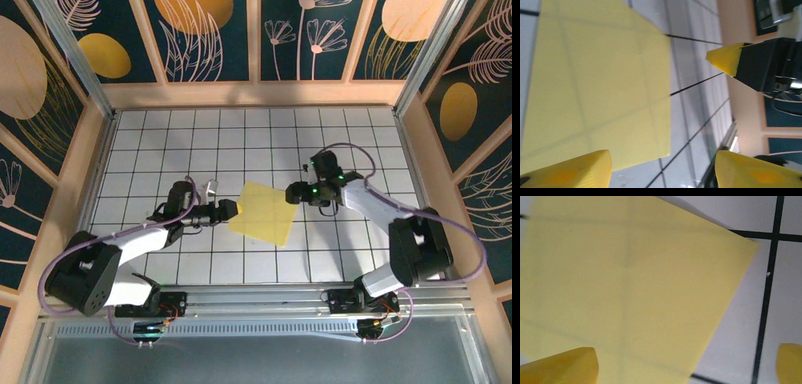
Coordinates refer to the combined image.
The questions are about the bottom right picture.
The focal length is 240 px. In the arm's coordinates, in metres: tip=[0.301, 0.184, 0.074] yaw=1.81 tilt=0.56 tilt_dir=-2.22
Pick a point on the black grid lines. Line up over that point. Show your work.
Black grid lines: pixel (765, 297)
Spot straight below the gripper: (723, 317)
Gap right in the picture ~ 0.026 m
Gap up in the picture ~ 0.014 m
Picture right, in the arm's axes = (cos(yaw), sin(yaw)) = (cos(1.81), sin(1.81)) = (-0.237, 0.972)
Picture up, in the arm's axes = (-sin(yaw), cos(yaw)) = (-0.972, -0.237)
Move = gap right * picture right + gap up * picture up = 0.026 * (-0.237, 0.972) + 0.014 * (-0.972, -0.237) = (-0.020, 0.022) m
Target = tip + move = (0.301, 0.184) + (-0.020, 0.022) = (0.281, 0.206) m
Distance to move = sqrt((-0.020)**2 + 0.022**2) = 0.030 m
Lined up before the move (within 0.02 m)? 0.030 >= 0.02, so no
